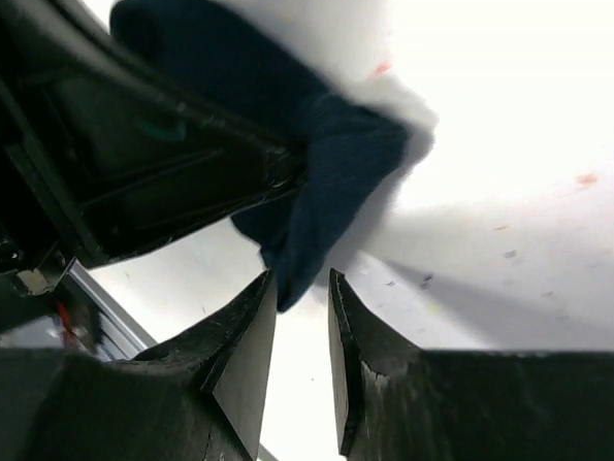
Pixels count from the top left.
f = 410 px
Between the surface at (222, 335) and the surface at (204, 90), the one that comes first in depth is the surface at (222, 335).
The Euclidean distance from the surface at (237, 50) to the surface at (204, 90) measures 2.6 cm.
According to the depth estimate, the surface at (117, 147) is 13.7 cm from the camera.
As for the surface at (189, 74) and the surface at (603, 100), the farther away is the surface at (189, 74).
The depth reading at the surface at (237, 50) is 17.4 cm.
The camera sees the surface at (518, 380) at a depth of 3.3 cm.
